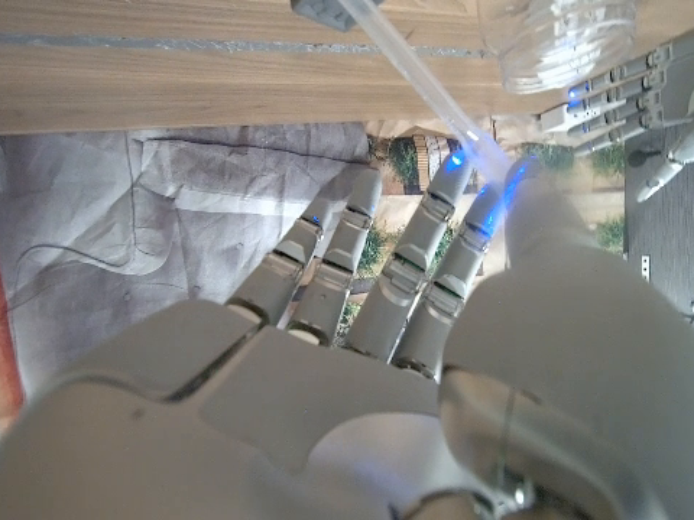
Input: Give the depth of the point at (661, 247) relative to the camera. (Unit: cm)
Output: 157.7
Input: What distance separates the point at (200, 259) from the camera (cm)?
Output: 62.1
Input: For this image, determine the depth of the point at (610, 223). (Unit: cm)
Output: 90.2
